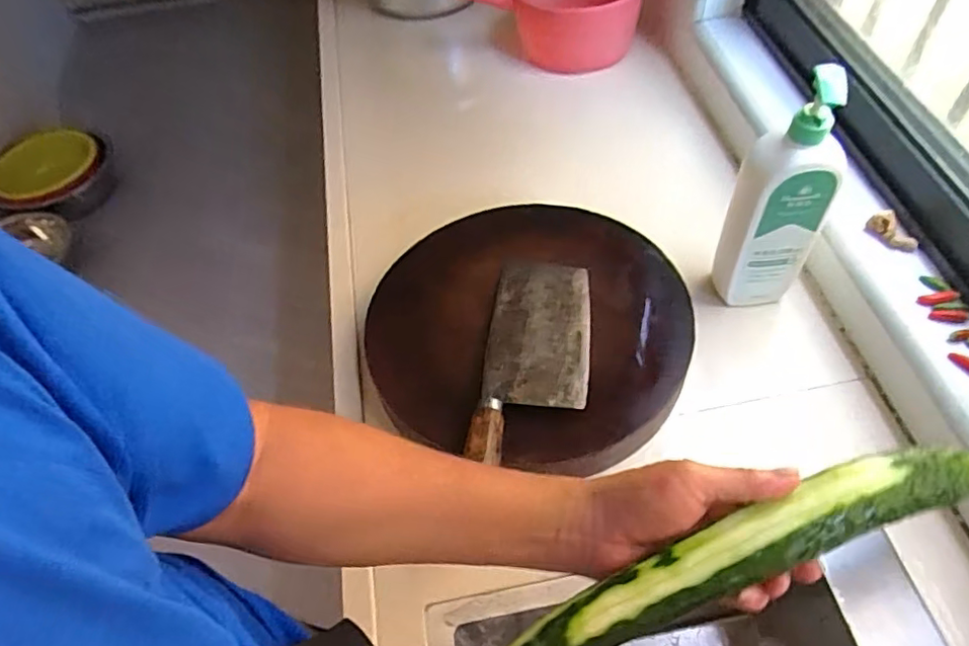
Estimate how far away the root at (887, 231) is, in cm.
68.3
